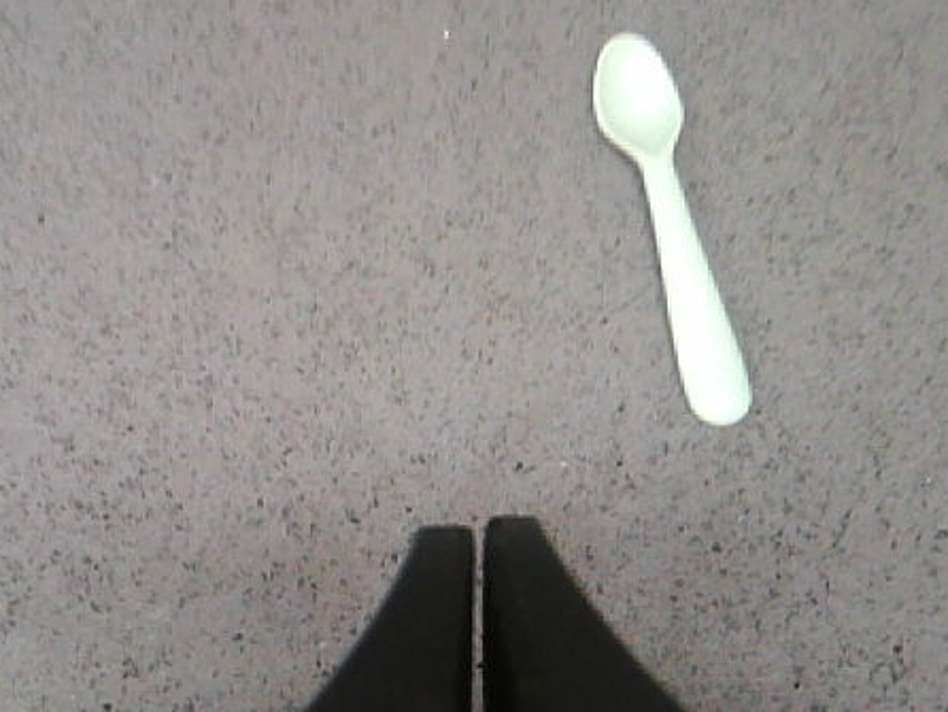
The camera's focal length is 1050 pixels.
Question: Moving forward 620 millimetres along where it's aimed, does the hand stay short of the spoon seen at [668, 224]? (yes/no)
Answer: no

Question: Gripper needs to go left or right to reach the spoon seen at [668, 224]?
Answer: right

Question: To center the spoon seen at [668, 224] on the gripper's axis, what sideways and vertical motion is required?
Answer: right 74 millimetres, then down 32 millimetres

